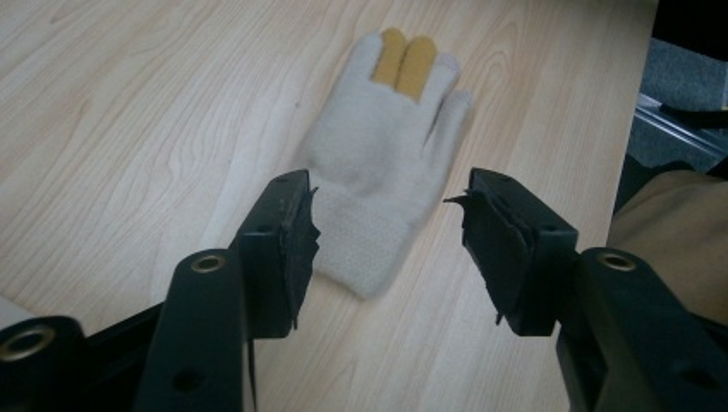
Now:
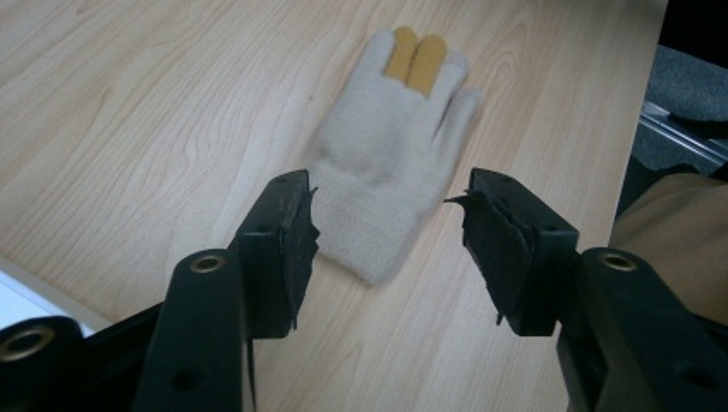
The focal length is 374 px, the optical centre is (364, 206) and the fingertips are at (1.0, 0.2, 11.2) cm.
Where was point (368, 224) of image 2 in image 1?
[360, 236]
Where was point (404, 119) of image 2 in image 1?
[394, 125]
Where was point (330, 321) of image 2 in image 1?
[323, 337]
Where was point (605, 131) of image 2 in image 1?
[599, 131]
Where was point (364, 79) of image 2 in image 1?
[352, 85]
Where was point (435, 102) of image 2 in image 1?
[425, 106]
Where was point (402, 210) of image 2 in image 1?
[394, 220]
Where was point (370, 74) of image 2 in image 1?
[357, 79]
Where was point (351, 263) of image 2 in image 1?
[342, 277]
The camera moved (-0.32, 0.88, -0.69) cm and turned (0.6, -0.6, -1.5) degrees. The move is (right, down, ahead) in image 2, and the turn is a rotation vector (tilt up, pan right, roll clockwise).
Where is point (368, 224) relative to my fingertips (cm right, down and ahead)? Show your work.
Match in image 1: (360, 236)
Lens distortion: small
Corrected for the turn = (360, 236) rotated by (-0.6, 0.6, 1.5) degrees = (363, 240)
Shift in y = 240 - 224 = 16 px
Pixels from centre = 240 - 206 = 34 px
Depth = (focal length * move down - pixels from centre * move ahead) / shift = (374 * 0.88 - 34 * (-0.69)) / 16 = (329.12 - (-23.46)) / 16 = 352.58 / 16 = 22.0 cm
Right of the camera = (x - centre x) * depth / focal length = (368 - 364) * 22.0 / 374 = 0.2 cm
Down from the camera = (y - centre y) * depth / focal length = (224 - 206) * 22.0 / 374 = 1.1 cm
Offset = (right, down, depth) - fingertips = (0.2, 1.1, 22.0) - (1.0, 0.2, 11.2) = (-0.8, 0.9, 10.8) cm
Is that point where the fingertips would close? no
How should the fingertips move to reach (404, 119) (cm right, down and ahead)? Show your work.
Match in image 1: (394, 125)
Lens distortion: small
Corrected for the turn = (394, 125) rotated by (-0.6, 0.6, 1.5) degrees = (400, 130)
Shift in y = 130 - 119 = 11 px
Pixels from centre = 130 - 206 = -76 px
Depth = (focal length * move down - pixels from centre * move ahead) / shift = (374 * 0.88 - (-76) * (-0.69)) / 11 = (329.12 - 52.44) / 11 = 276.68 / 11 = 25.2 cm
Right of the camera = (x - centre x) * depth / focal length = (404 - 364) * 25.2 / 374 = 2.7 cm
Down from the camera = (y - centre y) * depth / focal length = (119 - 206) * 25.2 / 374 = -5.9 cm
Offset = (right, down, depth) - fingertips = (2.7, -5.9, 25.2) - (1.0, 0.2, 11.2) = (1.7, -6.1, 14.0) cm
Is that point where the fingertips would close? no
